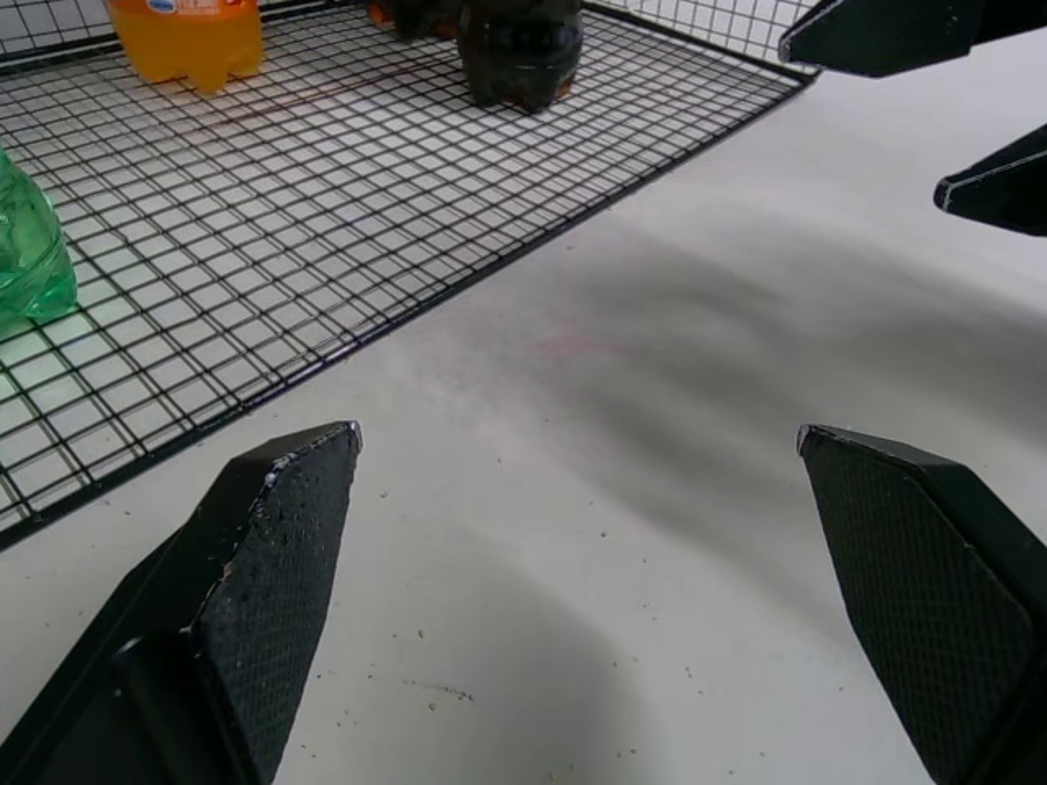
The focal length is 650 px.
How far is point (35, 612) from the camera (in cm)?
12.8
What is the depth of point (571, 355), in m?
0.195
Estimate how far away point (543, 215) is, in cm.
25.3
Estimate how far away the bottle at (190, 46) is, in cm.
28.5
